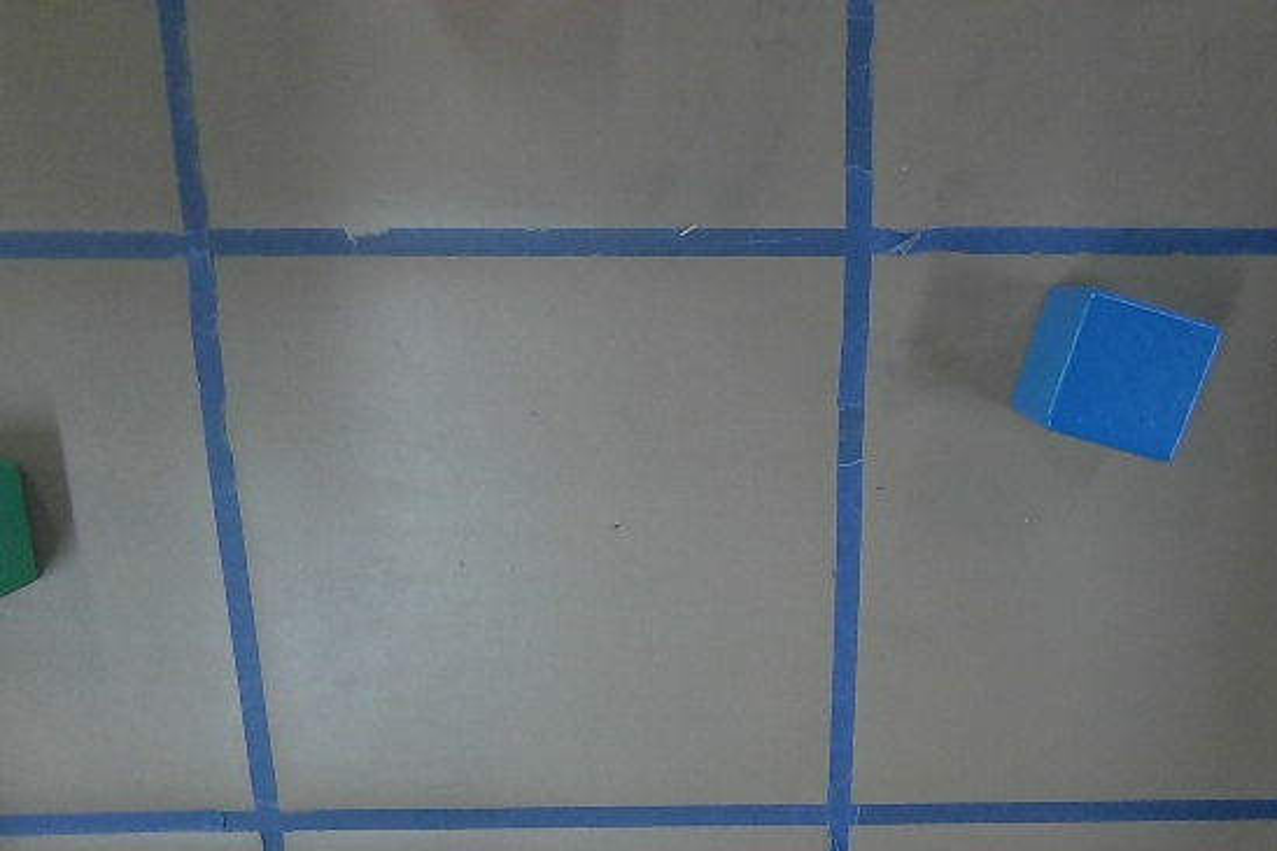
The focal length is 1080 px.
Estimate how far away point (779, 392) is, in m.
0.420
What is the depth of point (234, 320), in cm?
40.8
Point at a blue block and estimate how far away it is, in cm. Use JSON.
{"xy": [1115, 371], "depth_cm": 37.0}
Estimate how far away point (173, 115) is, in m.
0.388
